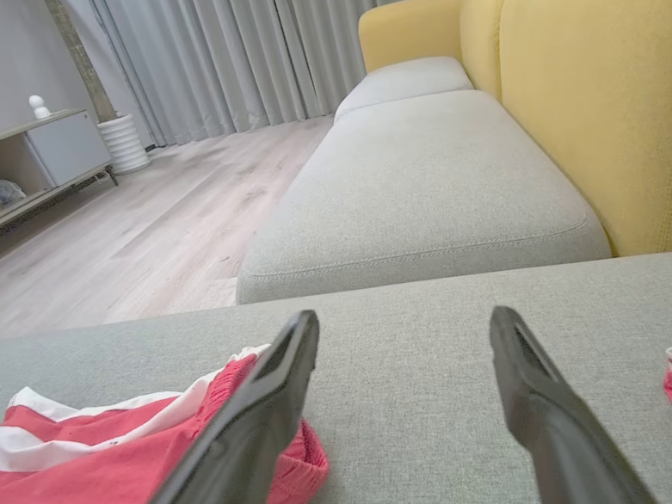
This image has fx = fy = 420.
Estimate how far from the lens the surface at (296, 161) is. 2.562 m
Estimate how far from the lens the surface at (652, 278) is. 0.348 m
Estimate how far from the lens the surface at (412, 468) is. 0.242 m
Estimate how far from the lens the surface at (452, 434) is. 0.254 m
